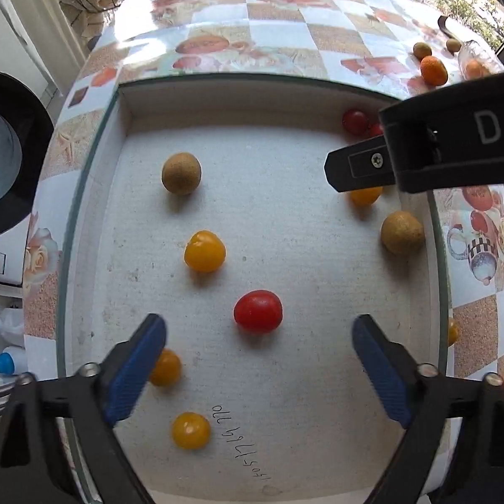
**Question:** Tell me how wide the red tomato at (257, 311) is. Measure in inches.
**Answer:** 1 inch

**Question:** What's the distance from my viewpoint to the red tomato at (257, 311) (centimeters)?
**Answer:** 12 centimeters

